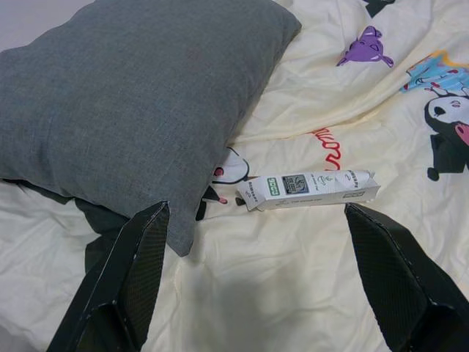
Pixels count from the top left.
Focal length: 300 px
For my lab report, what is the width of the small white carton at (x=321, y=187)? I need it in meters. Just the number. 0.037
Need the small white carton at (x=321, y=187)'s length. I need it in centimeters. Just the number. 14.7
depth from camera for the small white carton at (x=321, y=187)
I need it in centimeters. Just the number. 31.6
